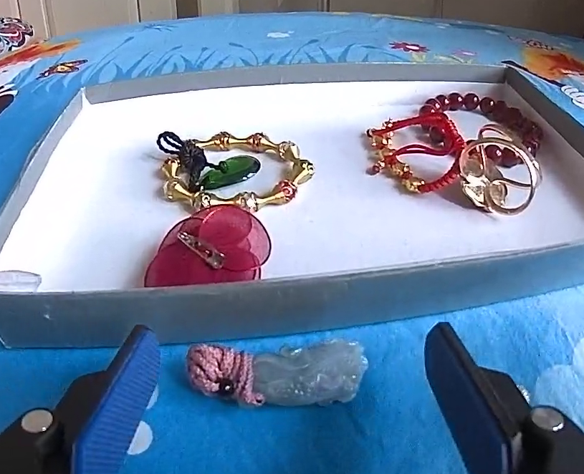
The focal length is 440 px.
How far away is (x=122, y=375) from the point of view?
0.287 feet

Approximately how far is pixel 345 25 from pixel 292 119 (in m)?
0.24

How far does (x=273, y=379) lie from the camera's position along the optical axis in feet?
0.41

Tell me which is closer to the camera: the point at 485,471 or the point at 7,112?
the point at 485,471

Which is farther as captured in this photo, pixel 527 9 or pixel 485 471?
pixel 527 9

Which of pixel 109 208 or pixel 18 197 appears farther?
pixel 109 208

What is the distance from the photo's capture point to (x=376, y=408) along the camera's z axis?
13.0 centimetres

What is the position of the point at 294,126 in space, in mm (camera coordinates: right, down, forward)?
(1, -63, 246)

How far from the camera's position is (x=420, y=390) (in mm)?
134

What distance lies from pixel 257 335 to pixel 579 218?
17.3 cm

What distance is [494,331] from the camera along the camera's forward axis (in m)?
0.15

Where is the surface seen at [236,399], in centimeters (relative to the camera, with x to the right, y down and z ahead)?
(-1.6, 4.8, 12.4)

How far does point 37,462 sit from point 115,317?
0.240 feet

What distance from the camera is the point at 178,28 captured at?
408 mm

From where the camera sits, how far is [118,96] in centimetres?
25.0

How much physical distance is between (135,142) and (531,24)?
83.4 cm

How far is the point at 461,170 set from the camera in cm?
19.4

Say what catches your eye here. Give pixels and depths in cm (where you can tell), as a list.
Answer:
- grey tray (223, 308): 13.2 cm
- pink cord (221, 374)
- green pendant (238, 172): 20.8 cm
- gold brooch (499, 179): 20.0 cm
- red gauze brooch (209, 250): 14.9 cm
- red cord bracelet (410, 150)
